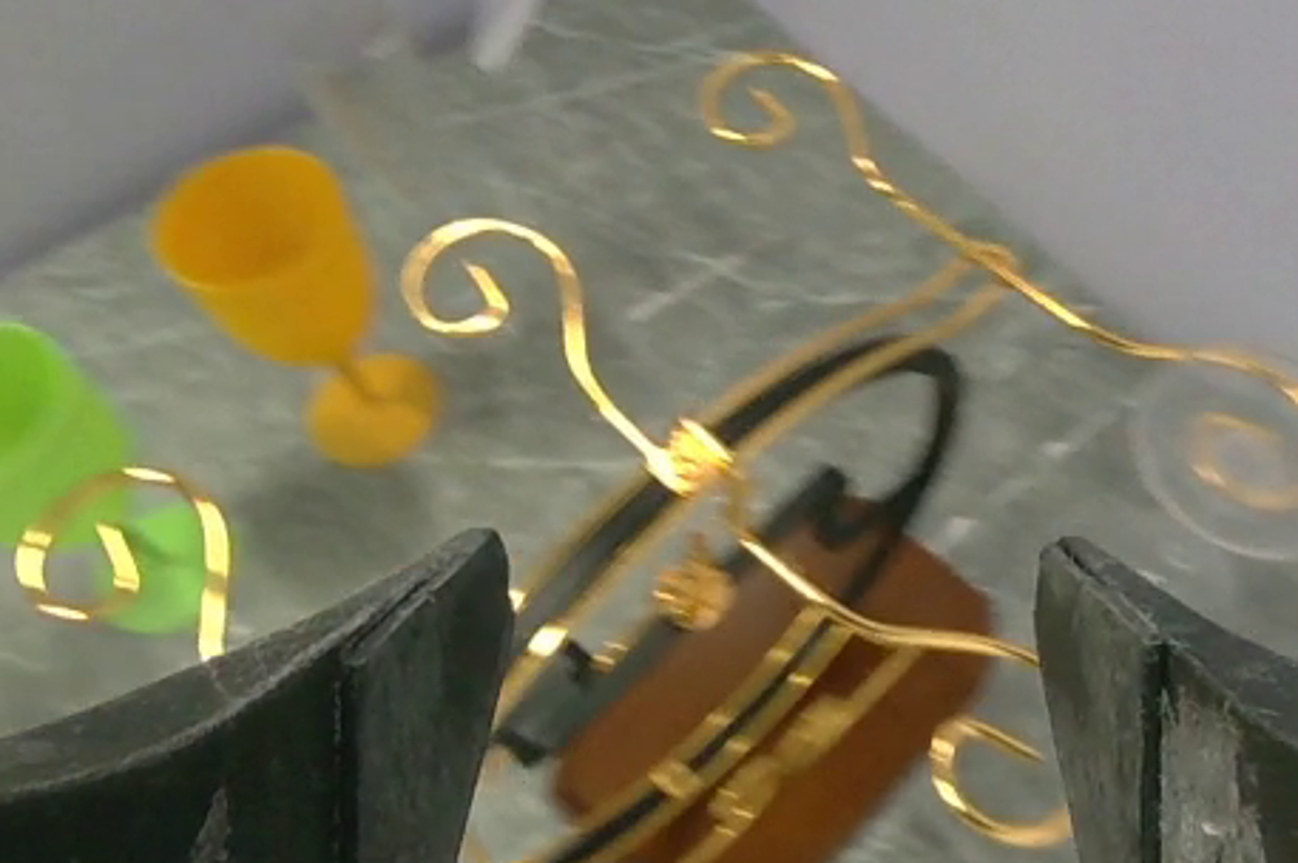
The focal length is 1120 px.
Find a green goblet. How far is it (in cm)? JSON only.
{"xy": [29, 444], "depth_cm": 44.0}
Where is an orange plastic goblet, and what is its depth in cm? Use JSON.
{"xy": [257, 231], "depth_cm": 54.1}
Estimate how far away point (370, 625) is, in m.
0.104
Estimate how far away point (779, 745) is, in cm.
52.4
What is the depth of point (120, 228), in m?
0.713
